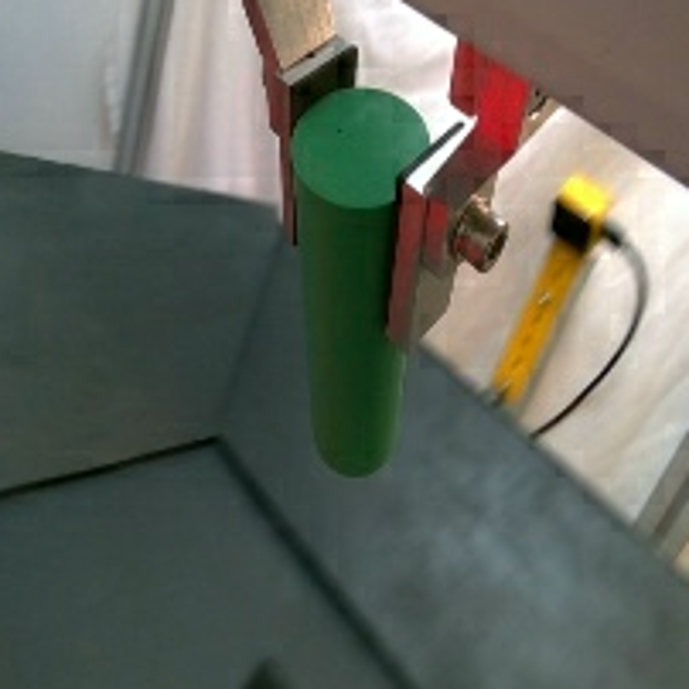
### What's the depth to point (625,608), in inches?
17.0 inches

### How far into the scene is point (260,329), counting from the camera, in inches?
23.9 inches

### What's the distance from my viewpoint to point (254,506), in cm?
51.8 centimetres

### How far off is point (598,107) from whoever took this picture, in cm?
7.1 centimetres

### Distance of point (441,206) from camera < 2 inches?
no

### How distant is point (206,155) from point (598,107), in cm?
90.4 centimetres

